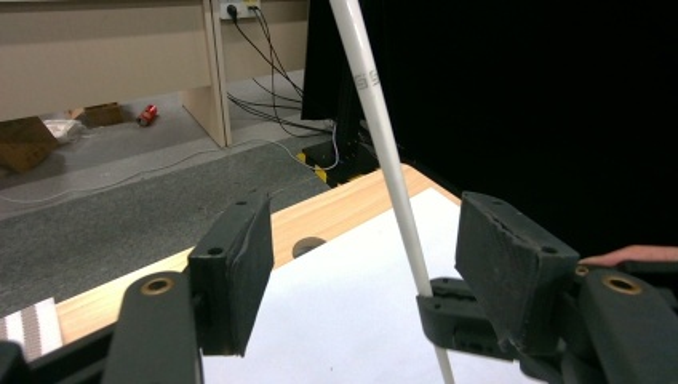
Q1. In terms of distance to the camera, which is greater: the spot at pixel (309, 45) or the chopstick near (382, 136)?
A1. the spot at pixel (309, 45)

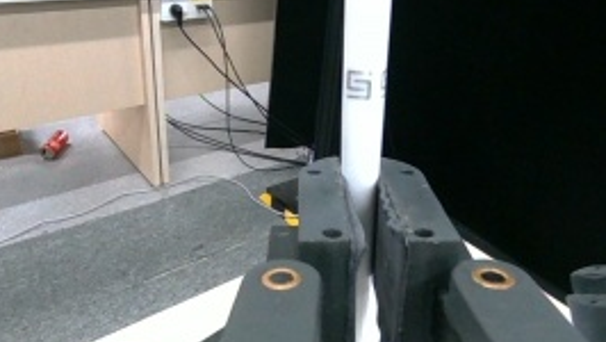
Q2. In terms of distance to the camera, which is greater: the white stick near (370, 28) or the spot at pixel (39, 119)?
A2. the spot at pixel (39, 119)

